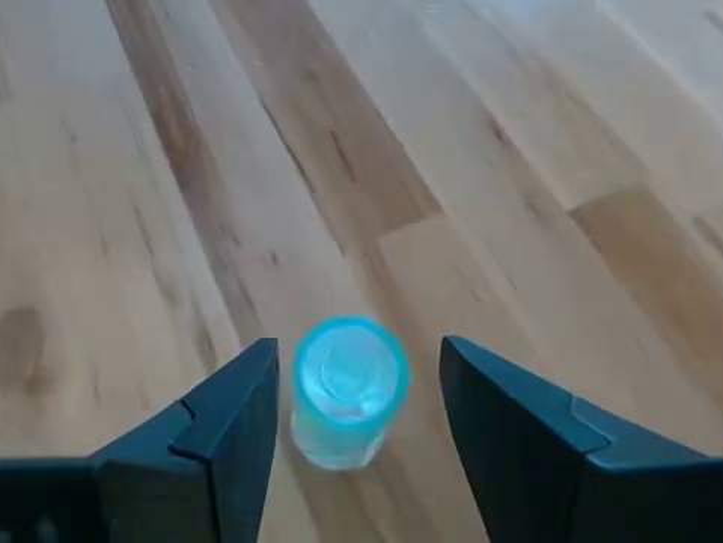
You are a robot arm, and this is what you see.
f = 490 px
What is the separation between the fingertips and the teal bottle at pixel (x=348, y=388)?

1.7 cm

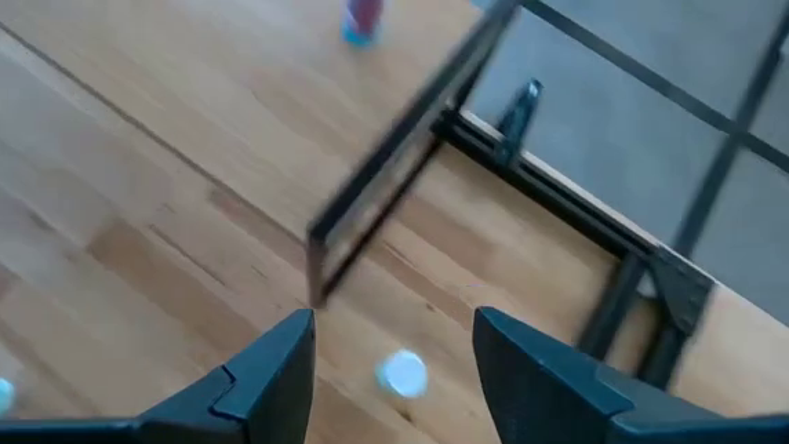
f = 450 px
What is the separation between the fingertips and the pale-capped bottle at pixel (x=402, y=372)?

20.3 cm

